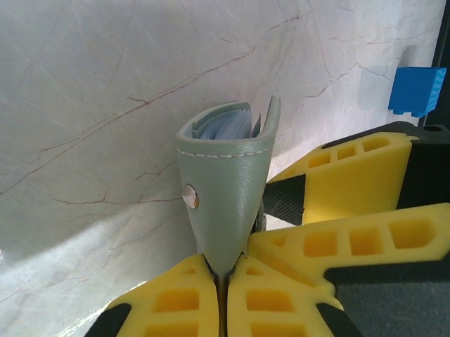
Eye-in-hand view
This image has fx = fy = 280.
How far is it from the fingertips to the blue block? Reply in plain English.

That's about 25.9 centimeters.

